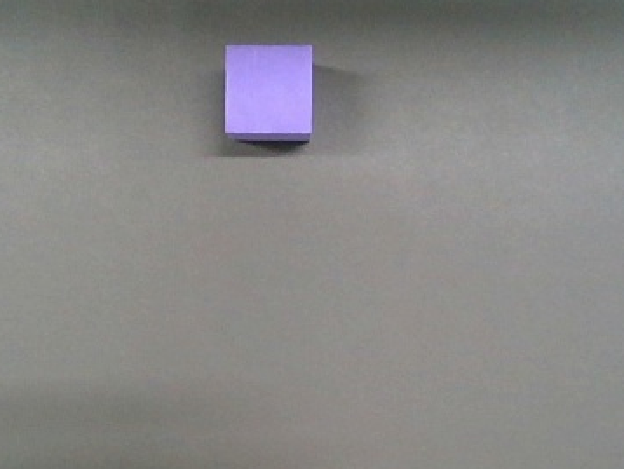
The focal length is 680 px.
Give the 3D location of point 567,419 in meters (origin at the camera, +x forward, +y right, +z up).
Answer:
(0.549, 0.211, -0.153)

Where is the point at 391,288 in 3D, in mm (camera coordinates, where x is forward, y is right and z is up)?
(543, 63, -44)

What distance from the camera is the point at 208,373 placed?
542mm

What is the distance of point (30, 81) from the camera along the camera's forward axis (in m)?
0.53

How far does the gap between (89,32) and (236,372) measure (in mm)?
289

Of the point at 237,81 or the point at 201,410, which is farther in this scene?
the point at 201,410

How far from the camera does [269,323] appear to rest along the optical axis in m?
0.54

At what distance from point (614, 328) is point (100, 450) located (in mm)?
435

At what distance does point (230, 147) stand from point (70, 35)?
5.87 inches

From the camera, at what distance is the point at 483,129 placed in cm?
54.0

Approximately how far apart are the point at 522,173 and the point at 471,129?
5.3cm

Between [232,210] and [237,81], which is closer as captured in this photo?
[237,81]

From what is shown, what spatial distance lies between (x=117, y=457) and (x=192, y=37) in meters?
0.34

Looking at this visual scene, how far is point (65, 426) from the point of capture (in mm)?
542

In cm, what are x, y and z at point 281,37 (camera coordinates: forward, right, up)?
(53.5, -2.4, 14.9)

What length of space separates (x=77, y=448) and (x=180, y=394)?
0.10 metres

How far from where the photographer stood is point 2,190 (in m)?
0.53

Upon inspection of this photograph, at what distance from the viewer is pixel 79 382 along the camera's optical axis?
541 millimetres

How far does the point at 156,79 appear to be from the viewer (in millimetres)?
534

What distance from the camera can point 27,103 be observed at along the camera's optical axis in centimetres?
53.2

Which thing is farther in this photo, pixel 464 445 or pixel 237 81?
pixel 464 445
